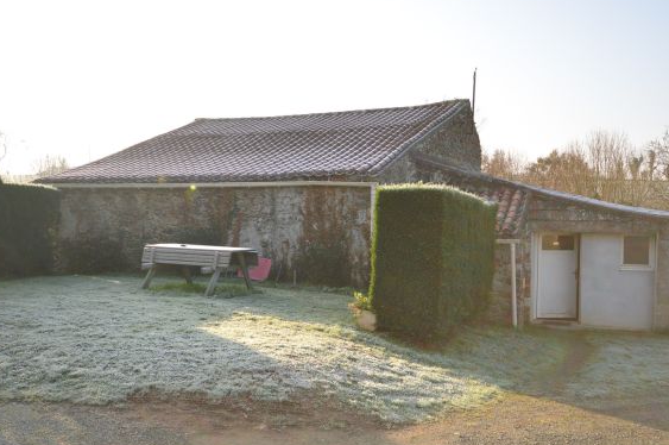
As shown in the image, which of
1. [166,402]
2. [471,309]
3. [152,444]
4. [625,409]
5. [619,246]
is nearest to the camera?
[152,444]

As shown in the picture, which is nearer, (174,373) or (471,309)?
(174,373)

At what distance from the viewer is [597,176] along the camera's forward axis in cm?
3302

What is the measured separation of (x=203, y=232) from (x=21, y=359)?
9444 millimetres

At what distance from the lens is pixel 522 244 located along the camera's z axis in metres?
13.3

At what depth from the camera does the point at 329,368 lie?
688 cm

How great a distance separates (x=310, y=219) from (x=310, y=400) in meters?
8.80

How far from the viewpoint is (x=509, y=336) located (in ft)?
38.9

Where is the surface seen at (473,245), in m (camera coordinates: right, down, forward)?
(2.55, 0.43, 10.98)

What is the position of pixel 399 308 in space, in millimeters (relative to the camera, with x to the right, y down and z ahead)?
(1010, 1333, 9208)

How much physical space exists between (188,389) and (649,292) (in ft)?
38.4

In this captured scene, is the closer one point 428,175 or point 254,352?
point 254,352

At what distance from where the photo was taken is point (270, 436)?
204 inches

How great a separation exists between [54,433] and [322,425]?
7.55ft

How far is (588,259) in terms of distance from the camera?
14275 mm

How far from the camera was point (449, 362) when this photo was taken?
28.1ft

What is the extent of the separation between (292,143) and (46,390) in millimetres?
13400

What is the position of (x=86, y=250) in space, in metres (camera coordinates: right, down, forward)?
(-7.09, 0.80, 16.93)

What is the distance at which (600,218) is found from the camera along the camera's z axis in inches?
539

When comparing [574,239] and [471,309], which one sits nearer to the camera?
[471,309]

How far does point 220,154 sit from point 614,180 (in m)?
22.3

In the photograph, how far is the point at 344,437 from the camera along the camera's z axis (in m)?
5.28

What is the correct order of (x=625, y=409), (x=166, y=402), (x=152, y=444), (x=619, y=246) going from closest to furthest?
1. (x=152, y=444)
2. (x=166, y=402)
3. (x=625, y=409)
4. (x=619, y=246)
